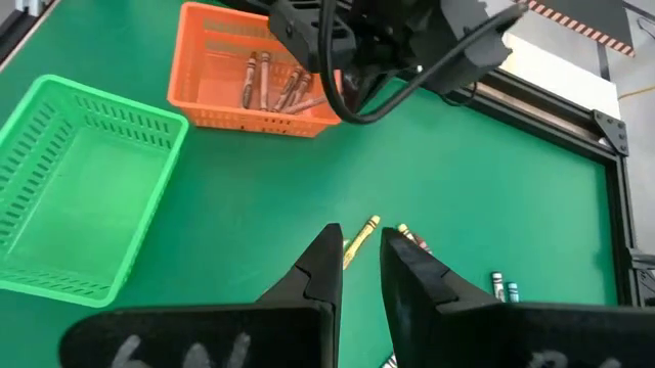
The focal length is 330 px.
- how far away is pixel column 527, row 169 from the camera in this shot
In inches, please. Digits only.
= 17
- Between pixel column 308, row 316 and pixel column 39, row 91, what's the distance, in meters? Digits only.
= 0.31
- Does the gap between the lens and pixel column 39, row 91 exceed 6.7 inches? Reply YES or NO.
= YES
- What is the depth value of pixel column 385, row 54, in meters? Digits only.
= 0.26
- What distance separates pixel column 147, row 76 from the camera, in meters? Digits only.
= 0.33
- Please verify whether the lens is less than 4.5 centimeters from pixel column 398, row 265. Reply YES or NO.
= NO
